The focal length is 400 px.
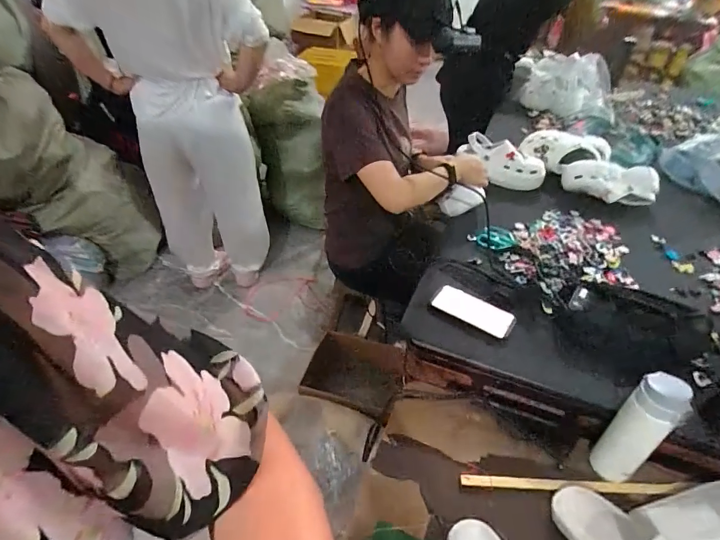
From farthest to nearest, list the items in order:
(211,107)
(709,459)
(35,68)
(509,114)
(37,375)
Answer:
(35,68), (509,114), (211,107), (709,459), (37,375)

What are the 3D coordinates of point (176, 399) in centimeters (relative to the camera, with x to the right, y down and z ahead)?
(-11.3, 7.9, 24.4)

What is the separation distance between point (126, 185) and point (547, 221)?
183.7cm

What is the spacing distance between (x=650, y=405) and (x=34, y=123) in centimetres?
210.2

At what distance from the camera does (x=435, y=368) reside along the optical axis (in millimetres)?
783

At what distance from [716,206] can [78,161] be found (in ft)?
7.97

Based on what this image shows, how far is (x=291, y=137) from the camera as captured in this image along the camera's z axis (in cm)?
185.6

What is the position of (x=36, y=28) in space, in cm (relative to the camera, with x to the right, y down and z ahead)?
(-147.6, -110.1, 181.5)

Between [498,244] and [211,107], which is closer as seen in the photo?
[498,244]

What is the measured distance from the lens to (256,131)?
189.1 cm

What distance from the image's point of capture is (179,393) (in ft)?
0.81

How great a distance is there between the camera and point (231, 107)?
4.198 feet

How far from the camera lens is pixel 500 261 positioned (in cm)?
92.7

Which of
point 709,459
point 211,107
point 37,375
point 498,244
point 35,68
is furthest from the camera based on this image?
point 35,68

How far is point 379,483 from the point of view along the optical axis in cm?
68.4

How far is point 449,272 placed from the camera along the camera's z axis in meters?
0.87

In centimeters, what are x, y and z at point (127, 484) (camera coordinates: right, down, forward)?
(-11.2, 10.3, 19.2)

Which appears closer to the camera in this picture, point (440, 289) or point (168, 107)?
point (440, 289)

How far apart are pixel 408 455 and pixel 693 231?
3.588 feet

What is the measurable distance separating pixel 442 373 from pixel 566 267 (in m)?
0.38

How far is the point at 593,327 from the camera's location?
753 millimetres

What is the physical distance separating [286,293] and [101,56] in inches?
45.18

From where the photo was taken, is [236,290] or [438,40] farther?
[236,290]
